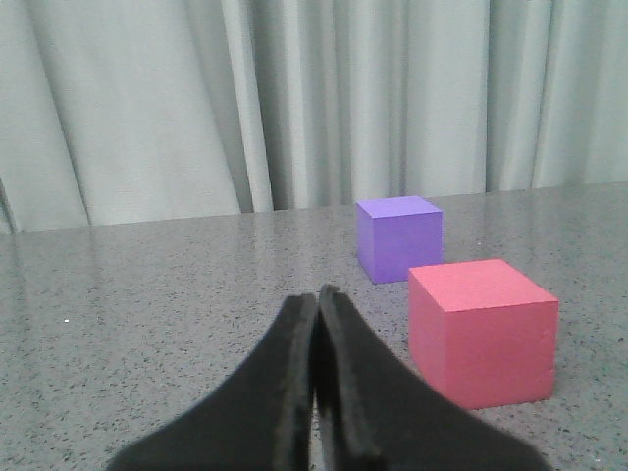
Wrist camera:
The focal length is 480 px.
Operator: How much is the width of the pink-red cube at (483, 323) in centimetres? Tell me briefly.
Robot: Just about 8.2 cm.
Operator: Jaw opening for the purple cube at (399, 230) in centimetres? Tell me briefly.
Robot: Close to 7.5 cm.
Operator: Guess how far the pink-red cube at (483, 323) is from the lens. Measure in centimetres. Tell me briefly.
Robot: Roughly 24.1 cm from the viewpoint.
